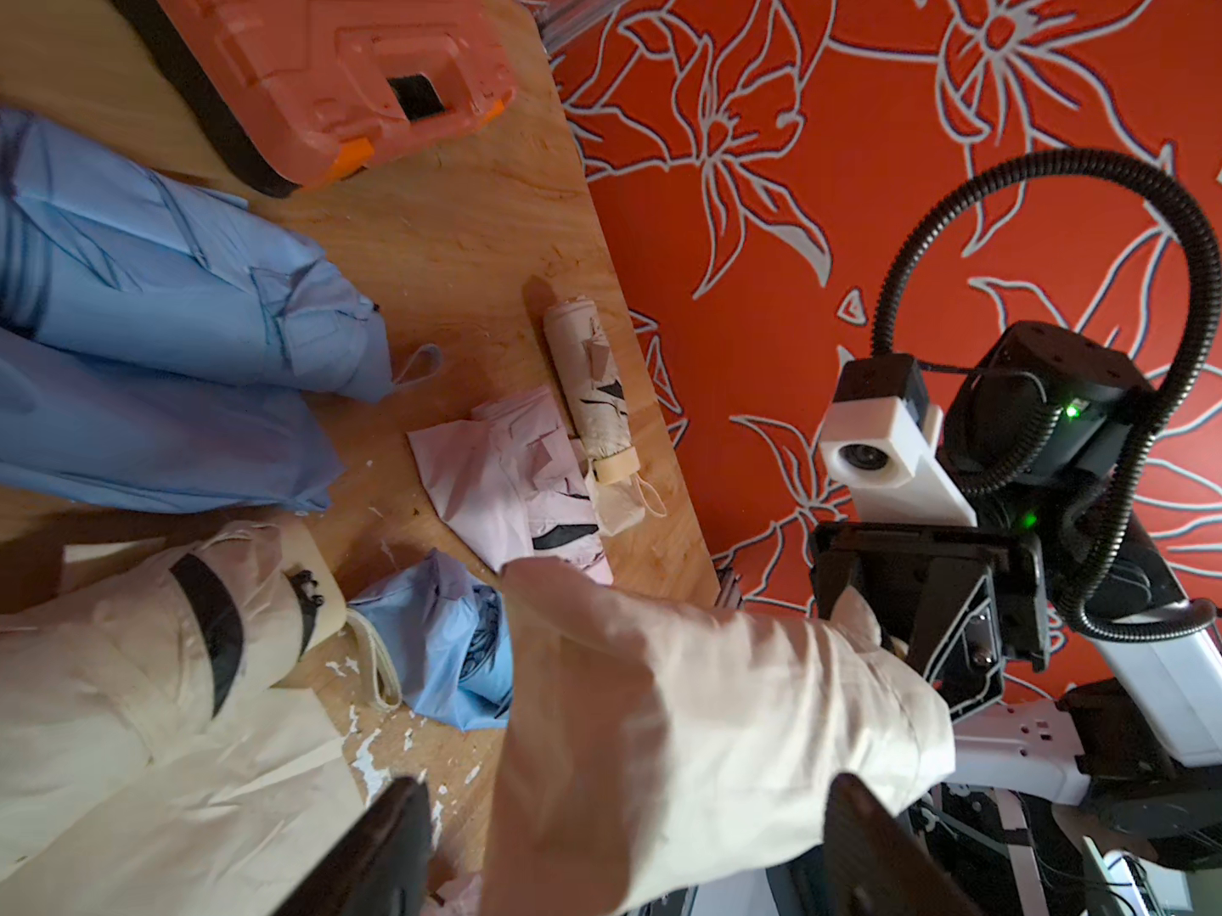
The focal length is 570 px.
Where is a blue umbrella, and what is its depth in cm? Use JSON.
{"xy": [133, 267], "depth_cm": 20.1}
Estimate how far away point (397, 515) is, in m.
0.335
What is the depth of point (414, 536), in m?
0.342
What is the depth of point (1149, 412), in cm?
26.8
